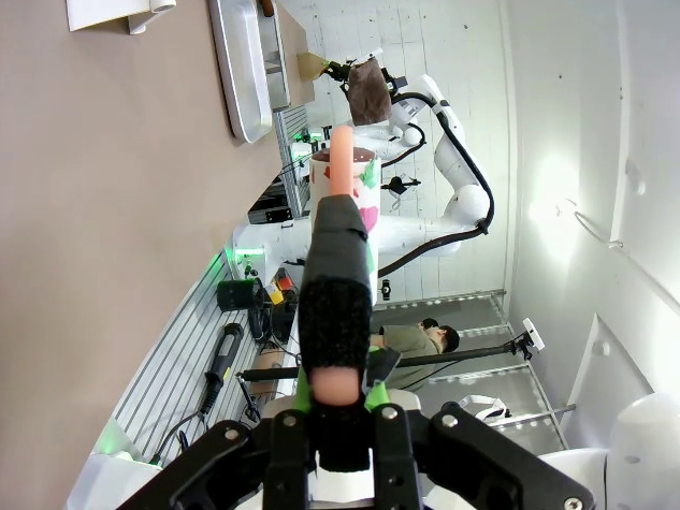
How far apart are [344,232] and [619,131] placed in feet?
8.734

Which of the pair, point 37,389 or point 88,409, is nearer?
point 37,389

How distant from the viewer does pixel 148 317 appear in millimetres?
400

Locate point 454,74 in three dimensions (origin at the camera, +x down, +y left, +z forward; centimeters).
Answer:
(-196.3, -122.6, 376.2)

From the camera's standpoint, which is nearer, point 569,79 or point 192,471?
point 192,471

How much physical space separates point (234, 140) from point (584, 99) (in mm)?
2695

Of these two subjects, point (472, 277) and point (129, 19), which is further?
point (472, 277)

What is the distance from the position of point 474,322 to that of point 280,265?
12.287 feet

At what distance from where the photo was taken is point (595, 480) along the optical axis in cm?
29.0

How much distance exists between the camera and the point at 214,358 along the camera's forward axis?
33.86 inches

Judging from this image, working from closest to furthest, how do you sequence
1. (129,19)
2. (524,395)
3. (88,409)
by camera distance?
(88,409) < (129,19) < (524,395)

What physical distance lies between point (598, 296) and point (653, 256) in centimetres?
73.9

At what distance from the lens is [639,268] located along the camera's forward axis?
1907 mm

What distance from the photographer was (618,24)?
1583 millimetres

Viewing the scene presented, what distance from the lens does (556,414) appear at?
276.5cm

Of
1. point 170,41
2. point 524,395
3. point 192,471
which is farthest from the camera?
point 524,395

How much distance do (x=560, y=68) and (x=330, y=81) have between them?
217.3cm

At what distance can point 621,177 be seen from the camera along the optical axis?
1.984m

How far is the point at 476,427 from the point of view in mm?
97

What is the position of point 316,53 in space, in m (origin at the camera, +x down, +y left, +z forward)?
(-2.160, 0.260, 3.761)

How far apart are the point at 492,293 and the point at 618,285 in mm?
2564

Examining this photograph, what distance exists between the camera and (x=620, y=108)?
1.865m

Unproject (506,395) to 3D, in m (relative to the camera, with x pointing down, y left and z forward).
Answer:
(1.269, -1.515, 3.140)
